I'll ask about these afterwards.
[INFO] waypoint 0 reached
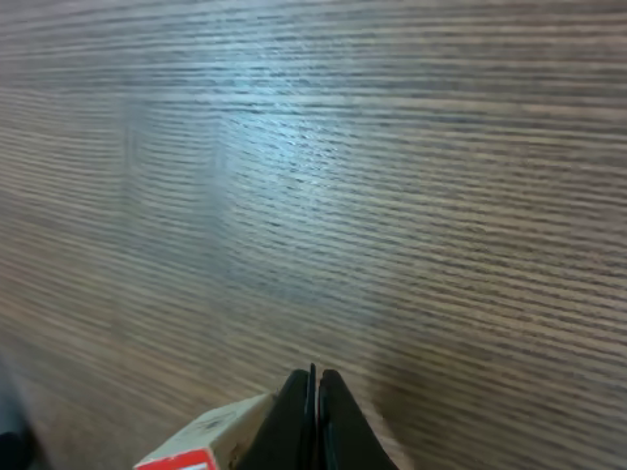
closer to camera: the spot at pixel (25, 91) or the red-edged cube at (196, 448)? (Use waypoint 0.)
the red-edged cube at (196, 448)

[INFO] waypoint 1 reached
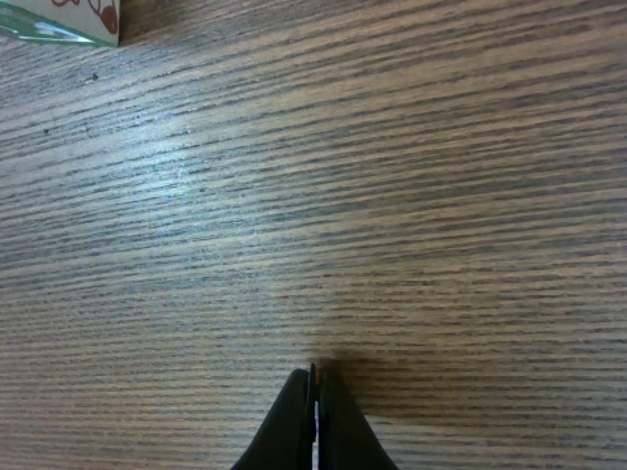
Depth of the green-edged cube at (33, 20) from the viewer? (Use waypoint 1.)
0.082 m

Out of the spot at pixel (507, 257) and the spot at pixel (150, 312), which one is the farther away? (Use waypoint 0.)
the spot at pixel (150, 312)

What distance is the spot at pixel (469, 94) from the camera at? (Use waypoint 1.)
0.081 m

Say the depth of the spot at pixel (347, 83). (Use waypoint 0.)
0.106 m

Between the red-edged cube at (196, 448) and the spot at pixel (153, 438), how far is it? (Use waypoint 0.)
0.058 m

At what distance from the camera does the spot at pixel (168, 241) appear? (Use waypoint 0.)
0.136 m

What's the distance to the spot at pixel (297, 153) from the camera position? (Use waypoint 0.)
0.114 m

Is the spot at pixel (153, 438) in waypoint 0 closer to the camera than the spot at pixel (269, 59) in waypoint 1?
nope

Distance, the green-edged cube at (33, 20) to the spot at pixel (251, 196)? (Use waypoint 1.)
0.054 m

